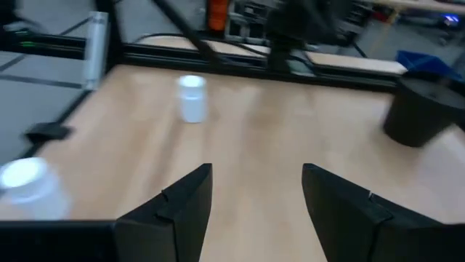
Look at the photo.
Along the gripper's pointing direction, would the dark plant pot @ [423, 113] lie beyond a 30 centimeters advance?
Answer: no
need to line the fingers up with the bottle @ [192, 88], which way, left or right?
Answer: left
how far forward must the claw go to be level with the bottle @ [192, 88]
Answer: 26.6 centimeters
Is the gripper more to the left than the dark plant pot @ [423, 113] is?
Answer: yes
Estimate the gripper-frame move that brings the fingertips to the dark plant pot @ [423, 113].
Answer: 28.2 centimeters to the right / 4.3 centimeters down / 25.0 centimeters forward
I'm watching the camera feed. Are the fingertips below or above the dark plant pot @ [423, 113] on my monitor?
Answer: below
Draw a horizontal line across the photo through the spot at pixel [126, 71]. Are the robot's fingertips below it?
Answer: yes
